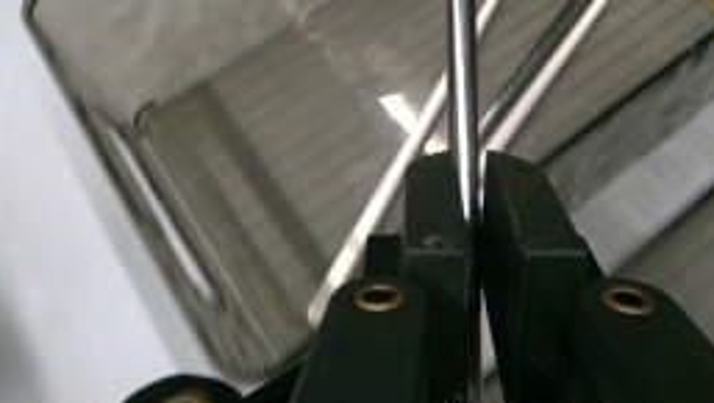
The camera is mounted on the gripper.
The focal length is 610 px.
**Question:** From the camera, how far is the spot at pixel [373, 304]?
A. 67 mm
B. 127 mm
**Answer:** A. 67 mm

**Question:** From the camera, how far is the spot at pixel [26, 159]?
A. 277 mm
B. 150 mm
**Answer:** A. 277 mm

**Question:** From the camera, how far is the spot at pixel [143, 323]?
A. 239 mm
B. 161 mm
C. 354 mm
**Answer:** A. 239 mm

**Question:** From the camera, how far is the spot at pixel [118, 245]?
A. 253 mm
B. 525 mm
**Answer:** A. 253 mm

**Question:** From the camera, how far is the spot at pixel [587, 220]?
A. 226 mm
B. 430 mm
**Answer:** A. 226 mm

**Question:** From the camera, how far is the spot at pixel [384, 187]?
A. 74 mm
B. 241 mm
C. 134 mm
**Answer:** B. 241 mm

